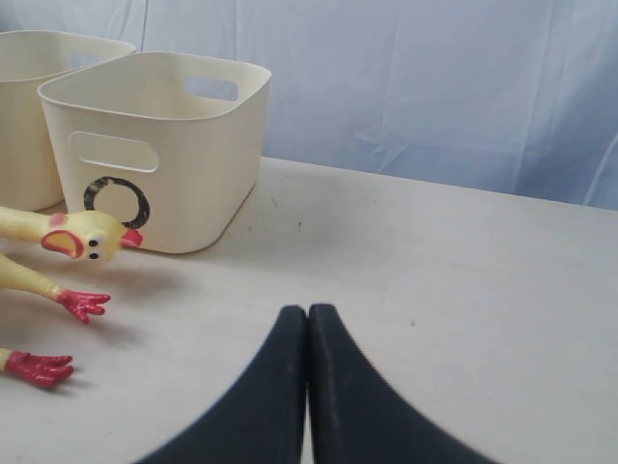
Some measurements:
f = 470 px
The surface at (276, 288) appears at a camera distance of 0.439 metres.
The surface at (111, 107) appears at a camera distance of 0.544 metres.
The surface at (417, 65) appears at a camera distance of 0.731 metres.
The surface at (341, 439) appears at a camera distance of 0.064 metres.
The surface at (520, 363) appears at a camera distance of 0.383 metres.
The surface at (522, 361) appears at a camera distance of 0.385 metres.
